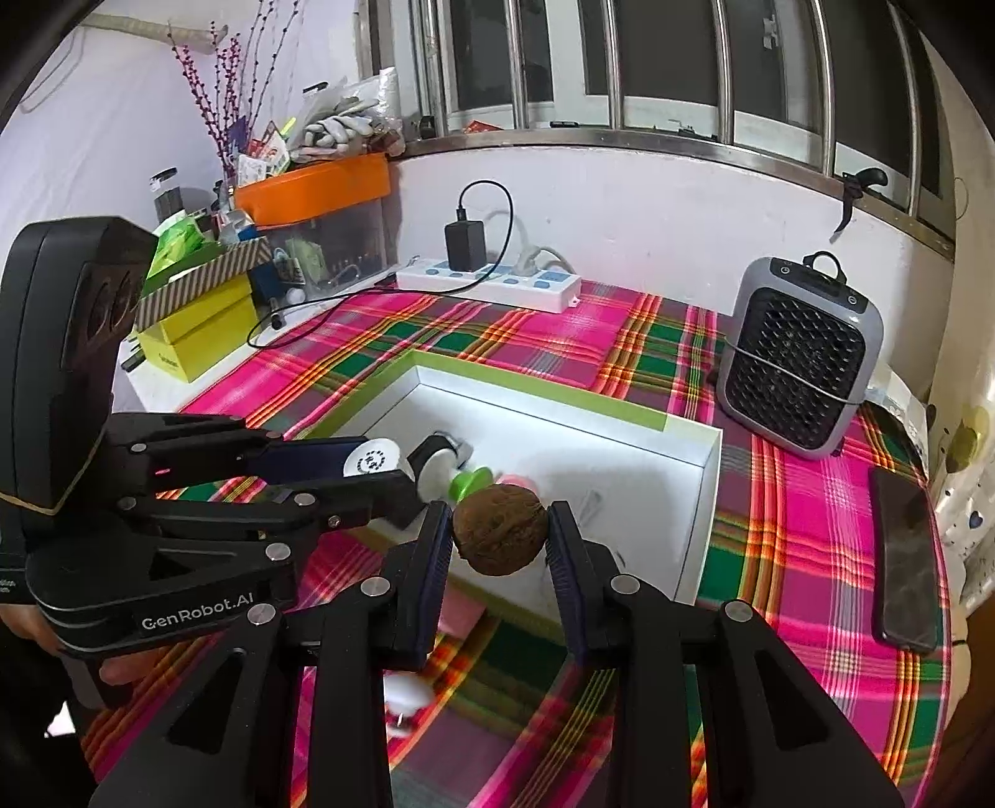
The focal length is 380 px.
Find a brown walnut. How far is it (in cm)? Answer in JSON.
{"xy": [500, 528], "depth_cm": 10.6}
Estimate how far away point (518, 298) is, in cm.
43.9
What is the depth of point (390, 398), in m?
0.296
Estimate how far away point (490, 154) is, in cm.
46.1
